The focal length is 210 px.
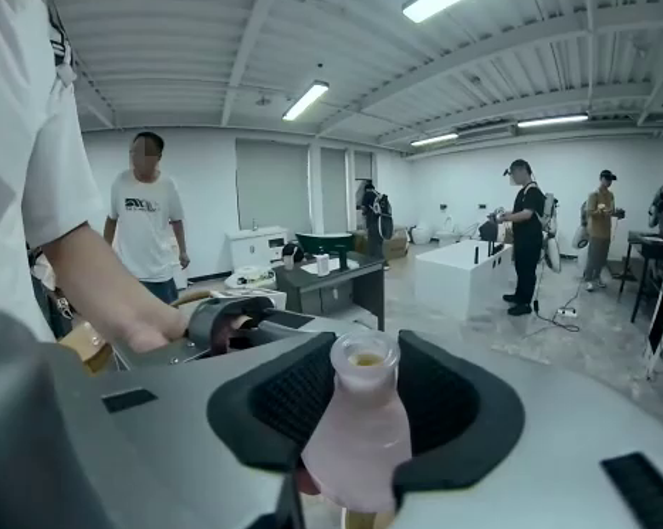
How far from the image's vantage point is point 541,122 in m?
1.976

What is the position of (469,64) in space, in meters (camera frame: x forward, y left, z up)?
(1.347, -1.394, 2.070)

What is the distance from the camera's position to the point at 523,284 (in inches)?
72.56

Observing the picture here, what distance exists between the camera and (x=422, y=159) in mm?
5452

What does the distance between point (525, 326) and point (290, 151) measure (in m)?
5.018

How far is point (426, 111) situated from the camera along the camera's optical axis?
3117 mm

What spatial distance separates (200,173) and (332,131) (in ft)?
9.554

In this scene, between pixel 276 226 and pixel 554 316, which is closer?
pixel 554 316

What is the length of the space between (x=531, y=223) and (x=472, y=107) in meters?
2.735

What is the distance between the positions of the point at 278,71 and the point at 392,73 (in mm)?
1475

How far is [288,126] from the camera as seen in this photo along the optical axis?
378.8 cm

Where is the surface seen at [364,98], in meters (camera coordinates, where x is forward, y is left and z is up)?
(2.750, -0.450, 2.626)

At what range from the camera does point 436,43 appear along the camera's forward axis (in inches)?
52.20

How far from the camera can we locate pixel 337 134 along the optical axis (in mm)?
4342

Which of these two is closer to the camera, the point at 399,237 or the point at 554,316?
the point at 554,316

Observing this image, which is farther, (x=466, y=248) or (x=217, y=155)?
(x=217, y=155)

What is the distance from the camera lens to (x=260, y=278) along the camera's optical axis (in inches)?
122.88

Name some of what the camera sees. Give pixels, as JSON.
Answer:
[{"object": "small container", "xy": [355, 434]}]
